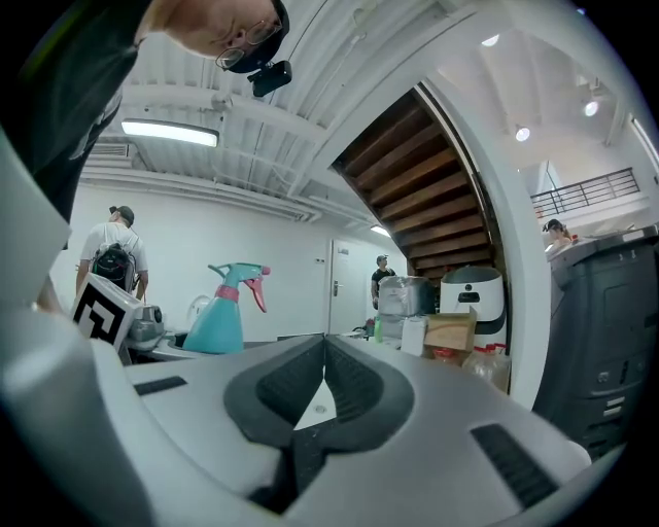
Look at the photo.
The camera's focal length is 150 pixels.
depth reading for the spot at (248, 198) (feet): 7.2
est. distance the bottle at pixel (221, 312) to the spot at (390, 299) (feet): 5.7
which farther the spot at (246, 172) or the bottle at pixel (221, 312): spot at (246, 172)
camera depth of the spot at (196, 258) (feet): 6.4
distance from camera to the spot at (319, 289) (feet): 9.9
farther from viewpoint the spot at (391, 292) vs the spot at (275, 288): spot at (275, 288)
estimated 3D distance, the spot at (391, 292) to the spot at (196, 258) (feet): 9.1
